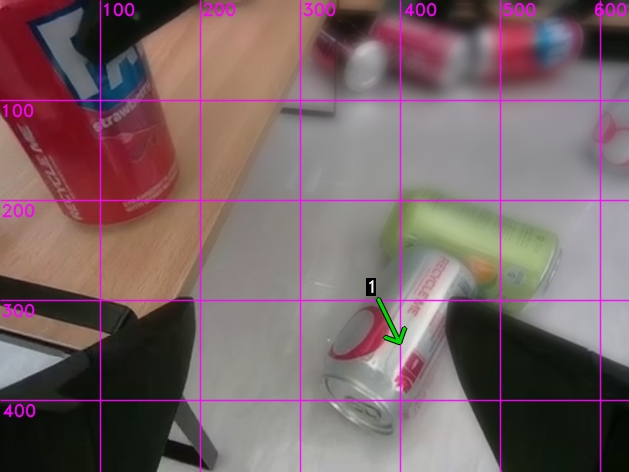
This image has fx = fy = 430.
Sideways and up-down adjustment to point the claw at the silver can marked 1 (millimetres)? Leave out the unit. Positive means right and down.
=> (62, 88)
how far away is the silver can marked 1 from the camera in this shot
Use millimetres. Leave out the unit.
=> 252
